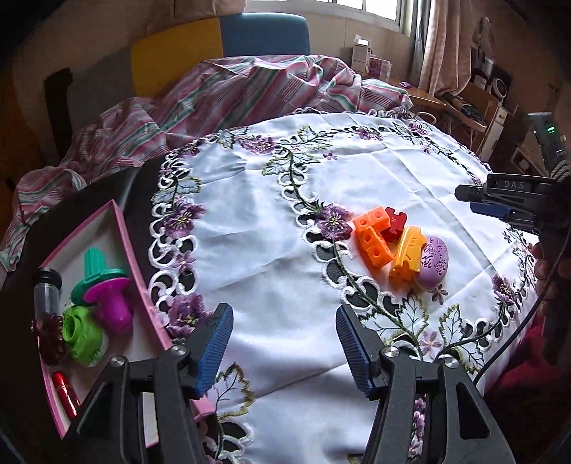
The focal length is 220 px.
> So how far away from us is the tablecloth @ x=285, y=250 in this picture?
About 0.232m from the camera.
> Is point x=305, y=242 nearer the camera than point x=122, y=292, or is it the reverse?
Point x=122, y=292 is closer.
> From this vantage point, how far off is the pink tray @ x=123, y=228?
That's 0.218m.
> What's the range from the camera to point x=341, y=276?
The depth is 0.217m.
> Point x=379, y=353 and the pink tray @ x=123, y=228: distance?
0.285m or so.
